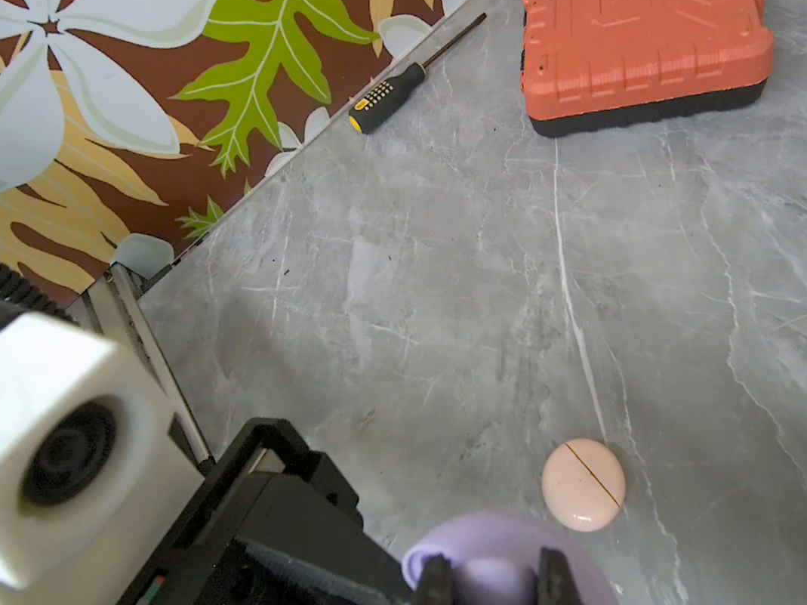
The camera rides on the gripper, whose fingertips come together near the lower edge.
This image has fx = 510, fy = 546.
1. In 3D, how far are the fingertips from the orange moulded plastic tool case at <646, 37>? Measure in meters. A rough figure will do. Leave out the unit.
0.41
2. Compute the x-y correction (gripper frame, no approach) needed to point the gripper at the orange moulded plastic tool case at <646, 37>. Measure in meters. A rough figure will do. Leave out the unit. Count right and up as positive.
0.13, 0.08
